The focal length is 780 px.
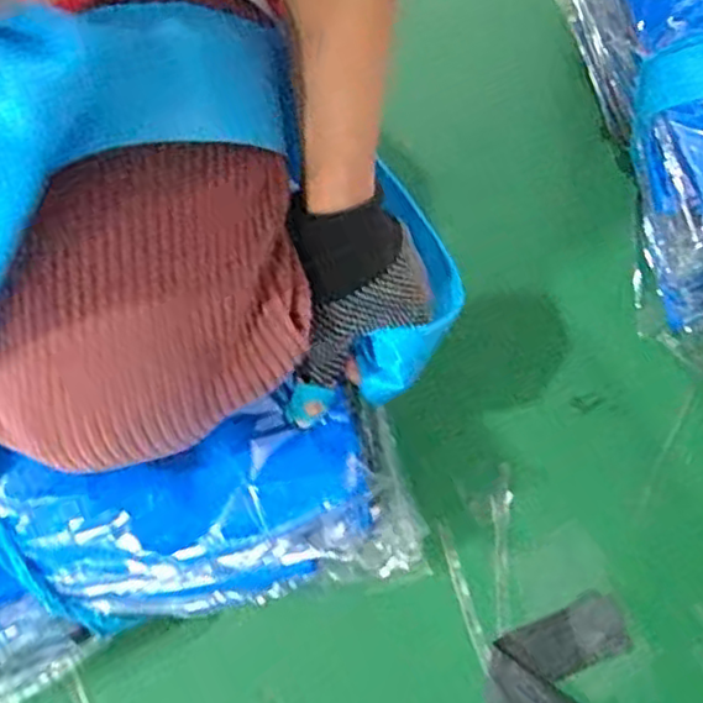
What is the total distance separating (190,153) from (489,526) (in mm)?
359

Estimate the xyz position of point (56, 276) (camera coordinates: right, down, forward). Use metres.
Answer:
(-0.130, -0.038, 0.369)

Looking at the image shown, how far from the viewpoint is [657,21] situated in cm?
45.6

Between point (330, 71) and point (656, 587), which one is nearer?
point (330, 71)

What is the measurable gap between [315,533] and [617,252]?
35.0 cm

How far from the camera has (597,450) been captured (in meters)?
0.594

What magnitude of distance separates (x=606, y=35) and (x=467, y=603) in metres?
0.428

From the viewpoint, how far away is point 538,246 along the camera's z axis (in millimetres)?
706

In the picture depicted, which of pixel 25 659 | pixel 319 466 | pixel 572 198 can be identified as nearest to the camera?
pixel 319 466

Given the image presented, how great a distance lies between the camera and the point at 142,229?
0.369 m

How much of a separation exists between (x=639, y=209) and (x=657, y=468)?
20.0cm

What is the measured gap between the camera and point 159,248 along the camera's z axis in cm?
37.2

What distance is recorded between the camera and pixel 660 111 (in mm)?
468

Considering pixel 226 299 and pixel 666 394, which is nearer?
pixel 226 299

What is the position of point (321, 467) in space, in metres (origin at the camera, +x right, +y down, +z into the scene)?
(-0.012, 0.054, 0.425)

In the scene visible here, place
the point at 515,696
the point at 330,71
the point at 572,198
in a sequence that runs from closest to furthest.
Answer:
the point at 330,71 < the point at 515,696 < the point at 572,198

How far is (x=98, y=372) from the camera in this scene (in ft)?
1.240

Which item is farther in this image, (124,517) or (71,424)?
(124,517)

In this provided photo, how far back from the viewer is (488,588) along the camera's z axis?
1.915 ft

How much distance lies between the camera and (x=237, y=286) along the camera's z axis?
377mm

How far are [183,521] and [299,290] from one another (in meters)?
0.132

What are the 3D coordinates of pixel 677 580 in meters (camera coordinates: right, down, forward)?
(0.238, 0.158, 0.579)

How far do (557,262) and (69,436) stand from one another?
45.0 centimetres
